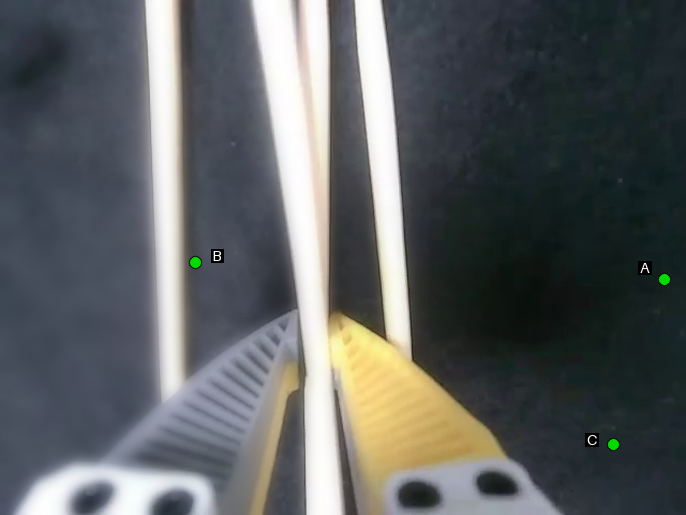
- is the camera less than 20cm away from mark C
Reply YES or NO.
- YES
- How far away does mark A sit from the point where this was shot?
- 13.0cm
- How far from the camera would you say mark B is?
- 13.3cm
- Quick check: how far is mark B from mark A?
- 12.5cm
